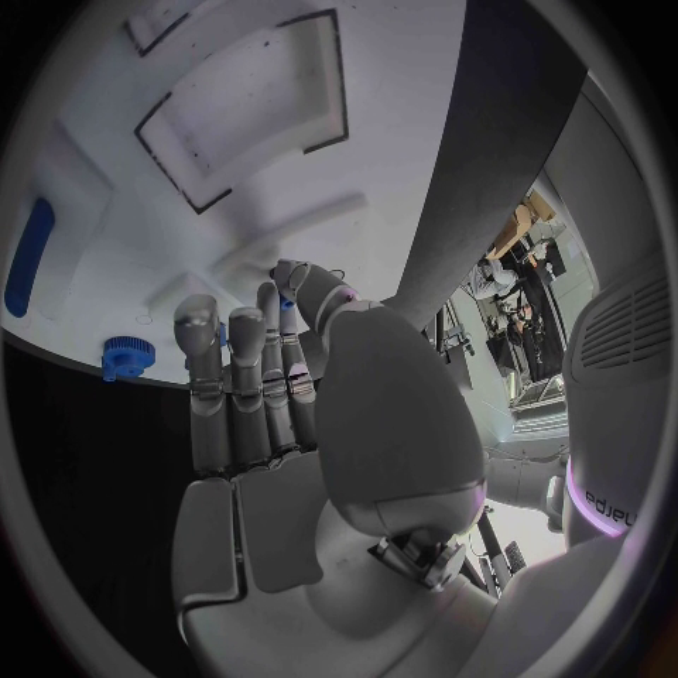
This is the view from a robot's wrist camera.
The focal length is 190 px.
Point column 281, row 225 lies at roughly 10.5 centimeters from the camera.
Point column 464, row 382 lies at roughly 141.9 centimeters from the camera.
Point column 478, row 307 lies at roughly 271.9 centimeters from the camera.
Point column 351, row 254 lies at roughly 14.5 centimeters from the camera.
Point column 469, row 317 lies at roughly 274.8 centimeters from the camera.
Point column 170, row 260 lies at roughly 9.0 centimeters from the camera.
